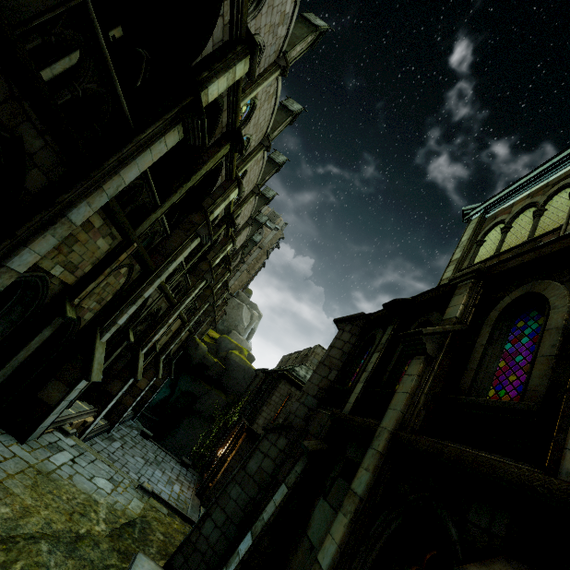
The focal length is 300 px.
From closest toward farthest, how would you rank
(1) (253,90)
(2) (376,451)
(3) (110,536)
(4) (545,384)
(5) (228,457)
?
(4) (545,384) < (2) (376,451) < (3) (110,536) < (1) (253,90) < (5) (228,457)

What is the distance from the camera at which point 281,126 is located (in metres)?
23.2

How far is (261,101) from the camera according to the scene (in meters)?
18.0

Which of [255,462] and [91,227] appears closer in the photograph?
[91,227]

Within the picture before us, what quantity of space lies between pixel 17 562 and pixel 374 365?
8228 mm

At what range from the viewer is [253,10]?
12381 mm

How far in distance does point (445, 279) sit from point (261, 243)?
41.5m

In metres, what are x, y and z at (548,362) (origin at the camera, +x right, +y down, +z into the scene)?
(3.17, 0.94, 3.52)

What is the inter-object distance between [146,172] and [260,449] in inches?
332

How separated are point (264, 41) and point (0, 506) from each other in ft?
62.4

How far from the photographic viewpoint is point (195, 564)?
7.60 meters

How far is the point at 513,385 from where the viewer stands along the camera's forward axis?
922cm

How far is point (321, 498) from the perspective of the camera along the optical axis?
18.2ft

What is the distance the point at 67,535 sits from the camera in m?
7.21

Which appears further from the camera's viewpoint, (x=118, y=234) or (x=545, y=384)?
(x=118, y=234)

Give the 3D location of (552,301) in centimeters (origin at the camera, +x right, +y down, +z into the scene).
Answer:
(370, 23, 406)

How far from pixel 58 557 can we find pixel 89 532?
1586 millimetres

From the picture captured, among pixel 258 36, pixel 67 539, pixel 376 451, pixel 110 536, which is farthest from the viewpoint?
pixel 258 36

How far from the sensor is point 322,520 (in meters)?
5.09

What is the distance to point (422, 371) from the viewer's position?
494 cm

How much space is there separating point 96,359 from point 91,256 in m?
4.26

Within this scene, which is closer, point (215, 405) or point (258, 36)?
point (258, 36)

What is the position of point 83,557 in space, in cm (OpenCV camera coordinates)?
(-463, 626, 679)
